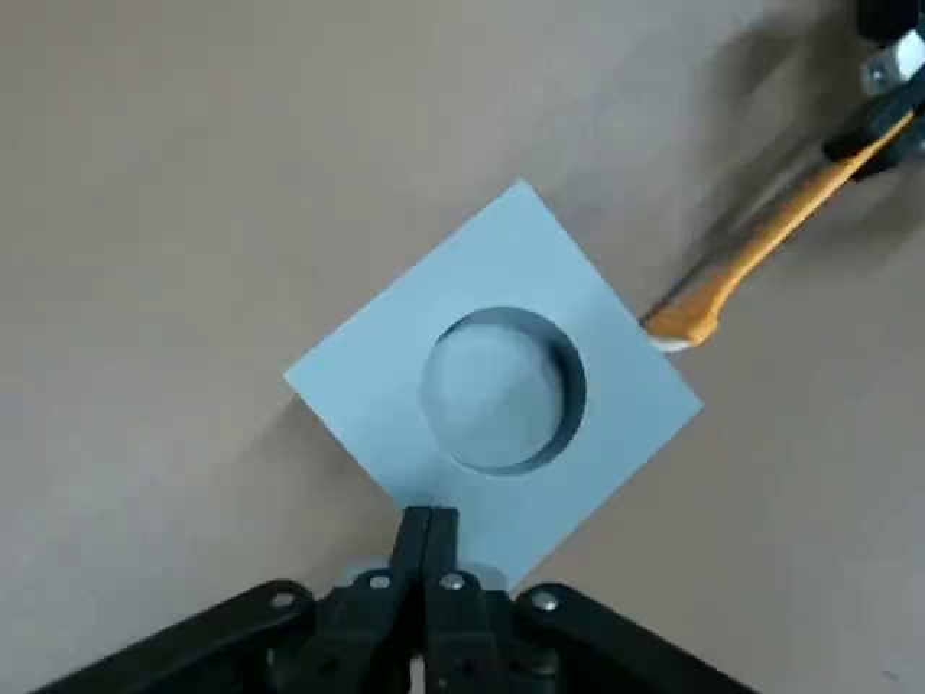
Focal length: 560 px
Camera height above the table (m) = 0.242
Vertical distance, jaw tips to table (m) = 0.086
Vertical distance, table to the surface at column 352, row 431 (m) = 0.084
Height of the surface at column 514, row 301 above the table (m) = 0.082
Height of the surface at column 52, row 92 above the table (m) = 0.000
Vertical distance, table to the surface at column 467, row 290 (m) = 0.082
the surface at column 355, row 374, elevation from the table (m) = 0.084
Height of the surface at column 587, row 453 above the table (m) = 0.082
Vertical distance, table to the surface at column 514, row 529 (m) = 0.082
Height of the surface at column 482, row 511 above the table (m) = 0.082
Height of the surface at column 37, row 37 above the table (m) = 0.000
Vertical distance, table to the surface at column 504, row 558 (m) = 0.083
